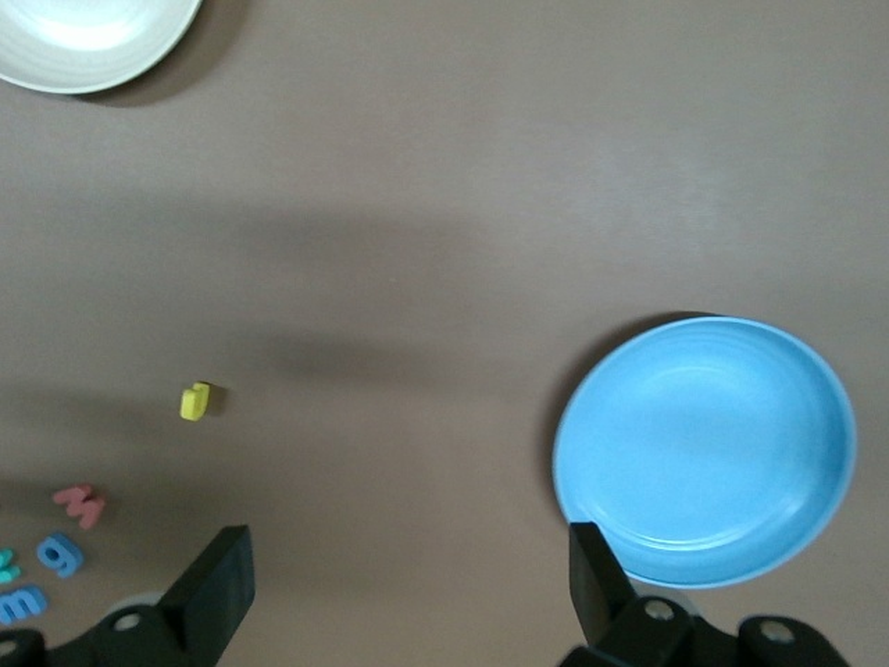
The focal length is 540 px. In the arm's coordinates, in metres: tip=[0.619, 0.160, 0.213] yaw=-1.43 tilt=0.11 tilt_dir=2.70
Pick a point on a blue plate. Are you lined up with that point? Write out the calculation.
Blue plate: pixel (703, 450)
Going straight down, the gripper lands at: (447, 357)
Offset right in the image ~ 0.180 m
Offset up in the image ~ -0.068 m
Image right, in the arm's axes = (cos(yaw), sin(yaw)) = (cos(-1.43), sin(-1.43)) = (0.140, -0.990)
Image up, in the arm's axes = (-sin(yaw), cos(yaw)) = (0.990, 0.140)
Move = offset right * image right + offset up * image up = 0.180 * (0.140, -0.990) + (-0.068) * (0.990, 0.140) = (-0.042, -0.188) m
New position = tip + move = (0.619, 0.160) + (-0.042, -0.188) = (0.577, -0.028) m
Distance to move = sqrt((-0.042)**2 + (-0.188)**2) = 0.193 m
Lined up (within 0.02 m)? 0.193 >= 0.02, so no
